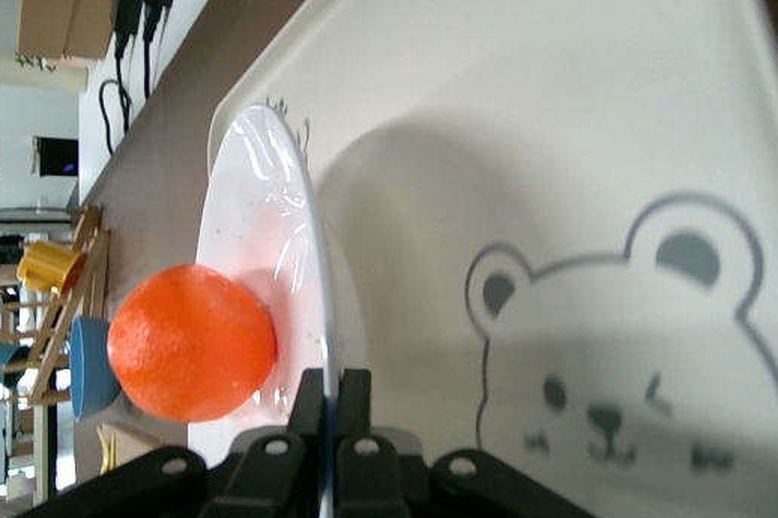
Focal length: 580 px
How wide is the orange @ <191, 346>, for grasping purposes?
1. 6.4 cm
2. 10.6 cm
1
